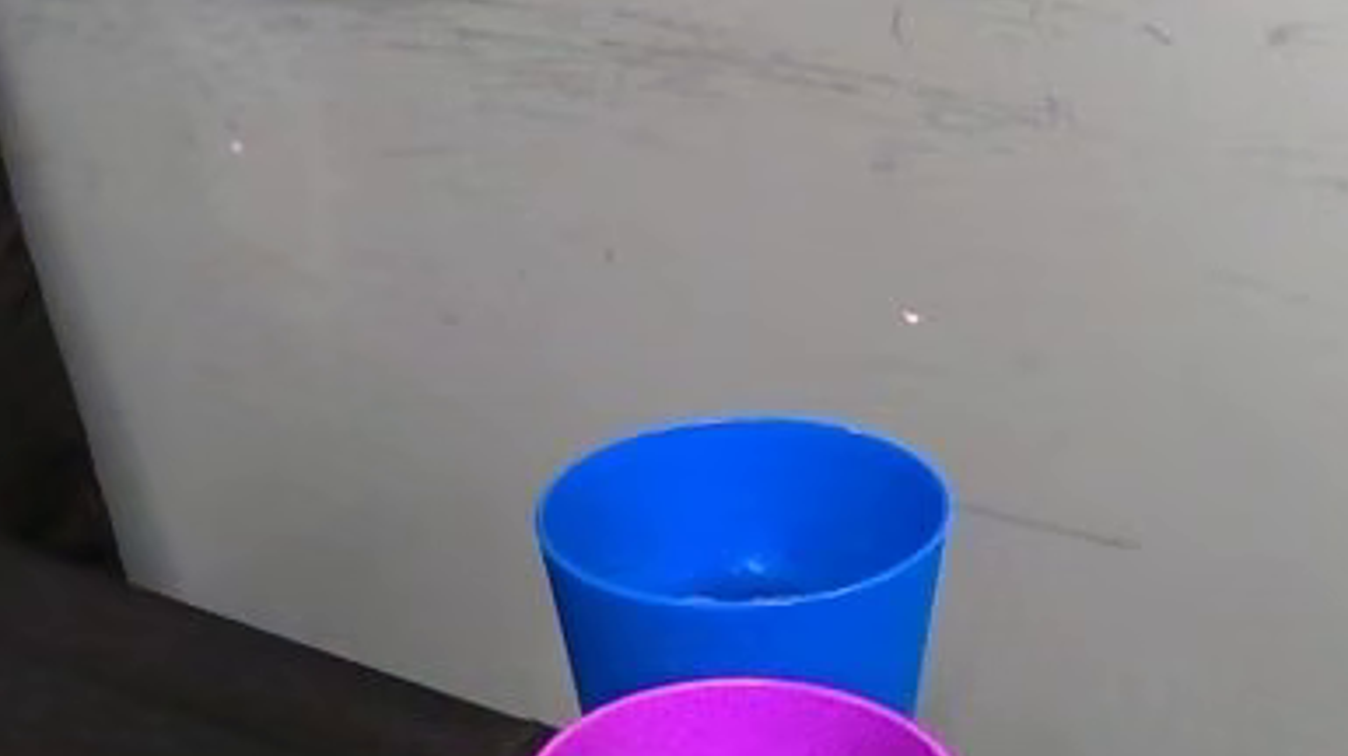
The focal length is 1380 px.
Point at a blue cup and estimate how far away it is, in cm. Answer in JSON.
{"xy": [744, 551], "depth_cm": 23.6}
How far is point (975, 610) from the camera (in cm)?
66.1
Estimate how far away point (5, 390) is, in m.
0.88
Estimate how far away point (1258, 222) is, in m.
0.52
